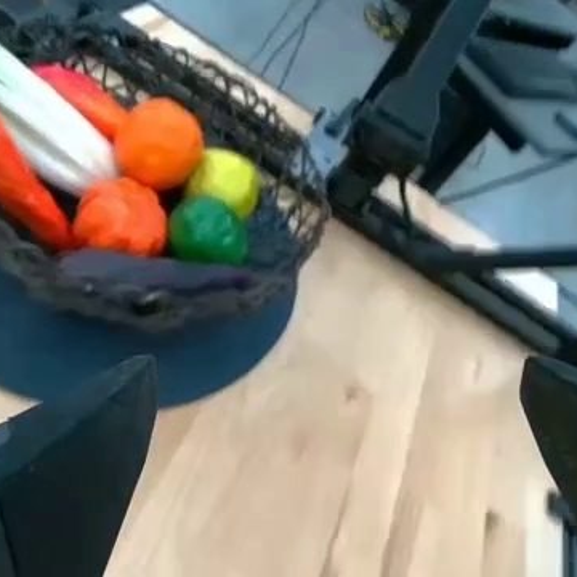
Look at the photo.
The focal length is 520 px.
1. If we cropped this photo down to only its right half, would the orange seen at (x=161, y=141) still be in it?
No
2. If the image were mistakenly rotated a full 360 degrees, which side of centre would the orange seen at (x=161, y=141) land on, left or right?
Left
